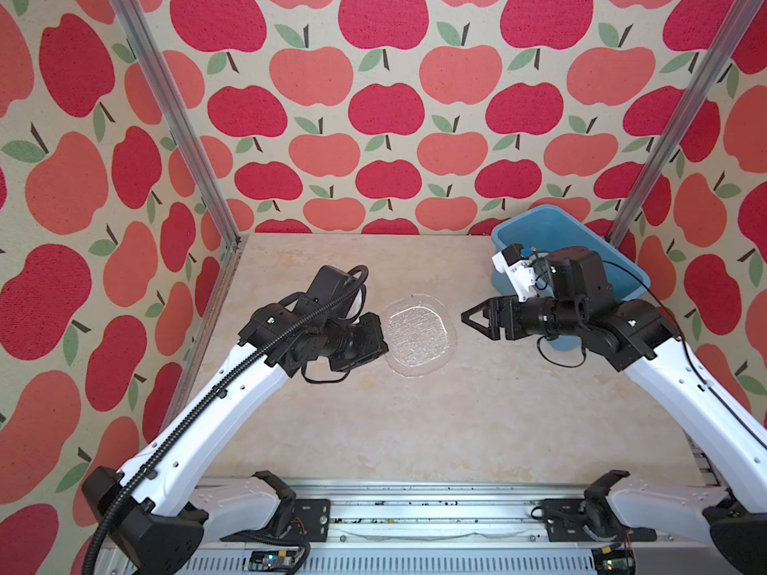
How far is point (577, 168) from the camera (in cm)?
109.4
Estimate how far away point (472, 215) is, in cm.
121.9
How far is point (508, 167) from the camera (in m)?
1.097
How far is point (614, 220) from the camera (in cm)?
122.0
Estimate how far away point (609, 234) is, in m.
1.251
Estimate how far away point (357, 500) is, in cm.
79.2
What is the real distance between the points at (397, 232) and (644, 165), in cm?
70.9
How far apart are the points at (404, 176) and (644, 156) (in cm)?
63.3
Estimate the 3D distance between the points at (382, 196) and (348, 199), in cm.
10.2
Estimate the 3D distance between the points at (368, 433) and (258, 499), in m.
0.298
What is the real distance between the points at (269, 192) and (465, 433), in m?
0.832
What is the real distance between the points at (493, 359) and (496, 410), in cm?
12.2
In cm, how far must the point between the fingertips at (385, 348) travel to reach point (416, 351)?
5.7
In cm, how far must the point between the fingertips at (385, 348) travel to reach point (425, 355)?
7.5
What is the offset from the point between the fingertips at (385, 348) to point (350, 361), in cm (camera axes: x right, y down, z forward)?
-5.1, 0.4, -9.0
